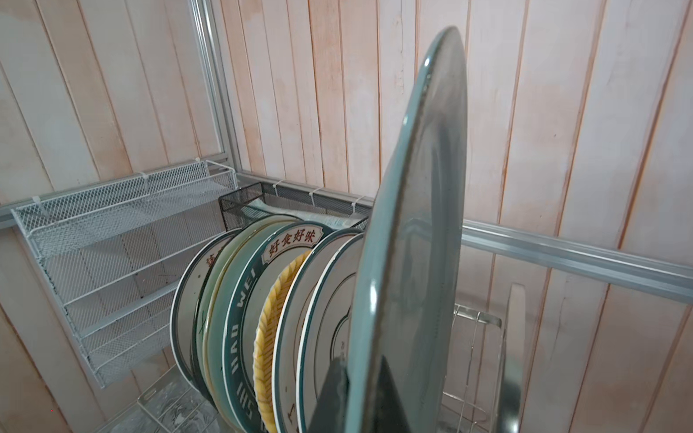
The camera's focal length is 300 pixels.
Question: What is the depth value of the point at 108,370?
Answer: 55.1 cm, roughly.

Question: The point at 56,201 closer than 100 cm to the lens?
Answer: Yep.

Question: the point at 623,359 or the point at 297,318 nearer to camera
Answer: Pretty sure it's the point at 297,318.

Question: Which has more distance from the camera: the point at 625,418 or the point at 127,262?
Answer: The point at 127,262, it's more distant.

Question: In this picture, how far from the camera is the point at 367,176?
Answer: The depth is 56.5 cm.

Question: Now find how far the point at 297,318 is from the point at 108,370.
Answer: I get 53.5 cm.

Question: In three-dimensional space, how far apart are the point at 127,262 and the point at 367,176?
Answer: My estimate is 53.5 cm.

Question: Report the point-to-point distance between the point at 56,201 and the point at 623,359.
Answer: 89.8 cm or so.

